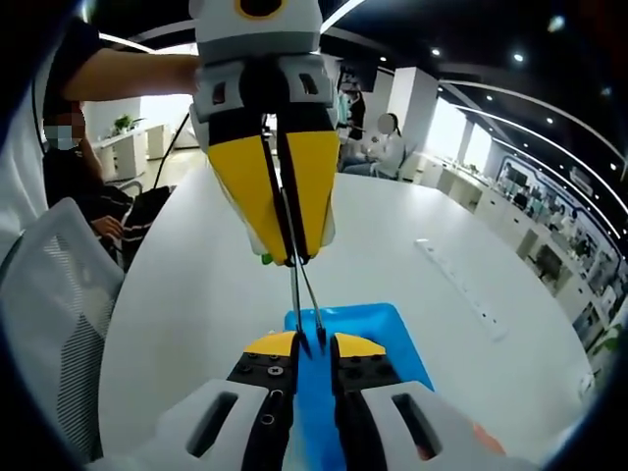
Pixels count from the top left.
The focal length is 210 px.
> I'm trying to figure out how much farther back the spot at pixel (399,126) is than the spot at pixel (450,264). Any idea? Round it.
About 2.9 meters.
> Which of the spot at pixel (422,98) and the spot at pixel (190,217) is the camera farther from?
It's the spot at pixel (422,98).
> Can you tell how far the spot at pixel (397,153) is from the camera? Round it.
Roughly 1.9 meters from the viewpoint.
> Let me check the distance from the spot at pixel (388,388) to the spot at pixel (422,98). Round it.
roughly 4.6 meters
